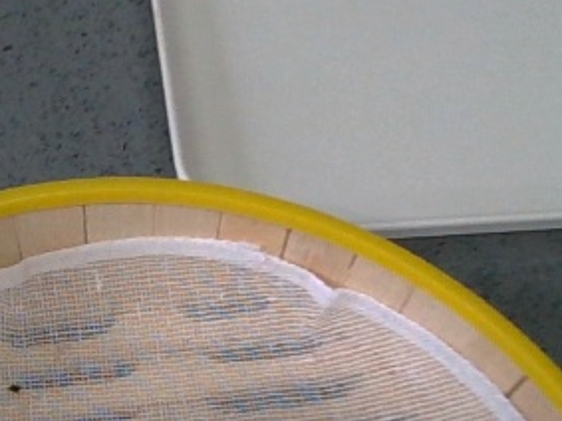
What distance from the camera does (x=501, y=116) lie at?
1.101 feet

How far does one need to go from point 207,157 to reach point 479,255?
0.101m

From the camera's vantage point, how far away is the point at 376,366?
20.5 centimetres

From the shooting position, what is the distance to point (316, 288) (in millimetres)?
205

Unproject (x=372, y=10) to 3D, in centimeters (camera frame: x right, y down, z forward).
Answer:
(3.9, -8.7, 37.1)

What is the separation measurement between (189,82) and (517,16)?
162 mm

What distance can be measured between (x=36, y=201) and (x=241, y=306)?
61 mm

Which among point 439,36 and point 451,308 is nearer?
point 451,308

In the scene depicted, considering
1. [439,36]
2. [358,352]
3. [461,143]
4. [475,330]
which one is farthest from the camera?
[439,36]

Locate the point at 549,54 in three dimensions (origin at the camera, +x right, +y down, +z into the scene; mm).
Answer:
(115, -66, 370)

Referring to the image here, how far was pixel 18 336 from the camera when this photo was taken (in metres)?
0.197

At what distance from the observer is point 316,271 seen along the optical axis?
20.3 centimetres

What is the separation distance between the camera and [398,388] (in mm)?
202

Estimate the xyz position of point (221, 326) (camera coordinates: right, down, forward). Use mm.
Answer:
(-16, 31, 209)

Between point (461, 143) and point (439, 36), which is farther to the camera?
point (439, 36)

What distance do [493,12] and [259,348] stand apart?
238mm

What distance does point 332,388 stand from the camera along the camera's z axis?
0.205 meters

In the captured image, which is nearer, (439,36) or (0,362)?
(0,362)

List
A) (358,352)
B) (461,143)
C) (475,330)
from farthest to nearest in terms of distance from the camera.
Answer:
(461,143)
(358,352)
(475,330)

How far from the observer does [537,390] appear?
0.179m

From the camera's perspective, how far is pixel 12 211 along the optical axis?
184mm

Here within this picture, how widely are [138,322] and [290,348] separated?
0.135ft
